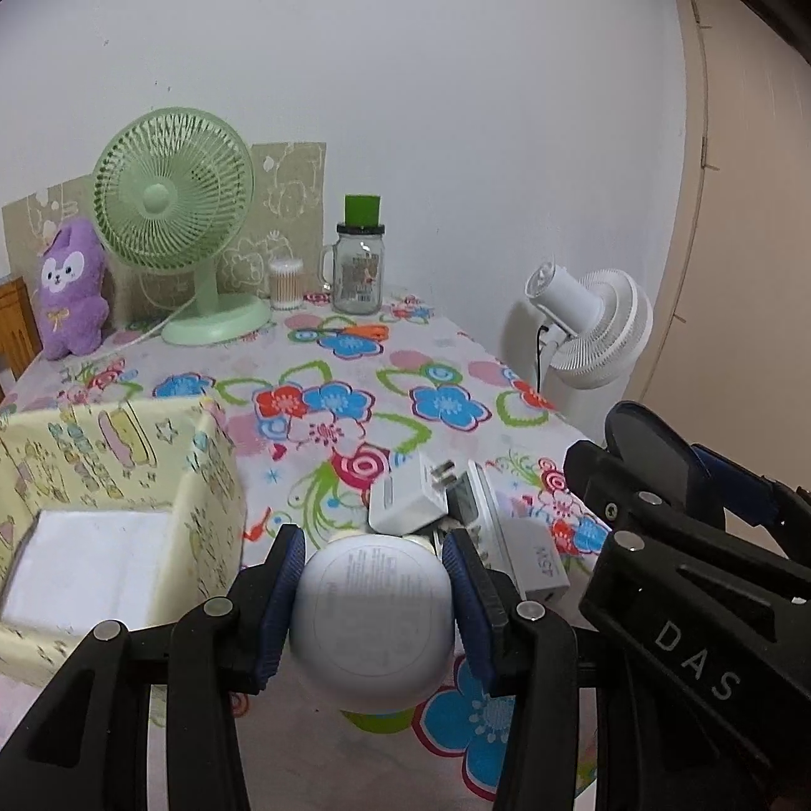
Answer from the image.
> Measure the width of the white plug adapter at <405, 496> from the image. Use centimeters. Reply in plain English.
Side to side, the width of the white plug adapter at <405, 496> is about 4.3 centimeters.
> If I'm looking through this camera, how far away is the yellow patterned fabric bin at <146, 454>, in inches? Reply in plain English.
In camera coordinates, the yellow patterned fabric bin at <146, 454> has a depth of 8.4 inches.
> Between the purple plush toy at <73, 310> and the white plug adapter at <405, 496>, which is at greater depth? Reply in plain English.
As for the purple plush toy at <73, 310> and the white plug adapter at <405, 496>, the farther away is the purple plush toy.
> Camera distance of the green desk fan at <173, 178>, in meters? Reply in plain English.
The depth of the green desk fan at <173, 178> is 0.311 meters.
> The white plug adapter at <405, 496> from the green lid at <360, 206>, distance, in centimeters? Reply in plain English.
The distance of the white plug adapter at <405, 496> from the green lid at <360, 206> is about 44.6 centimeters.
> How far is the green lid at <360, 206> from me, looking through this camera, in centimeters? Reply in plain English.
Seen from the camera, the green lid at <360, 206> lies at a depth of 48.2 centimeters.
